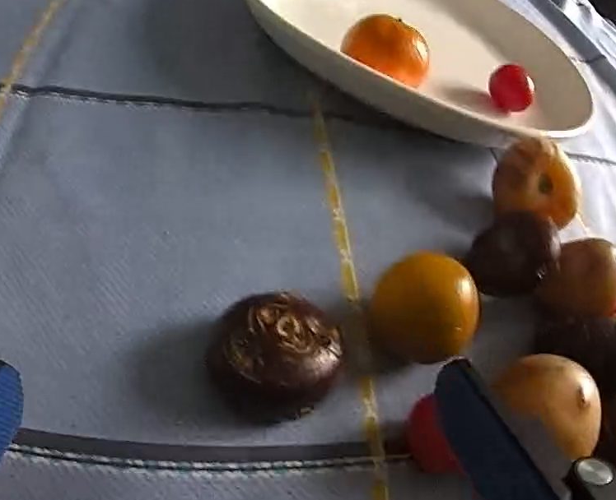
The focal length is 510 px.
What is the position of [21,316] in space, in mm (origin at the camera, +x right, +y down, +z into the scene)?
(-93, 23, 147)

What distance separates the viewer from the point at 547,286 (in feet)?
0.645

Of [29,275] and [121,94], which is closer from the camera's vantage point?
[29,275]

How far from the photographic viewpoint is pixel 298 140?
0.238 m

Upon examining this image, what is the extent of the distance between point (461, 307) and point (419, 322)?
0.051 feet

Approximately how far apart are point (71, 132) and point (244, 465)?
0.158 m

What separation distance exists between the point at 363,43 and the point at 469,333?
150 mm

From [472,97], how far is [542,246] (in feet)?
0.498

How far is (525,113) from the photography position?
307mm

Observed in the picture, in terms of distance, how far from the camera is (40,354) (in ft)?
0.464

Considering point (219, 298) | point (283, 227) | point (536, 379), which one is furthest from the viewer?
point (283, 227)

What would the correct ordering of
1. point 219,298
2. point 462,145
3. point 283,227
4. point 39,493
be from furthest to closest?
point 462,145, point 283,227, point 219,298, point 39,493

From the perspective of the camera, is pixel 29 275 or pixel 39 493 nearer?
pixel 39 493

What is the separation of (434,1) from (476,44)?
59 mm

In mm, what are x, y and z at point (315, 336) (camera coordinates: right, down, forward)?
(3, 26, 151)

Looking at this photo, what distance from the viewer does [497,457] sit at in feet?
0.282

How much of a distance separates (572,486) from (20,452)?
0.451 ft

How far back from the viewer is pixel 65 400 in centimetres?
13.5

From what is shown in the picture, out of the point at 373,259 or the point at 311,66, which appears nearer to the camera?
the point at 373,259

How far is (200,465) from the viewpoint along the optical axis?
0.136 meters

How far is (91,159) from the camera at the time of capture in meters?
0.196

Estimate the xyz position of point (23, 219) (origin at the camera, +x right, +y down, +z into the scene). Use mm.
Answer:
(-106, -11, 169)

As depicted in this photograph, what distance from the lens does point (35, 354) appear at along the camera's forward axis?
5.53 inches
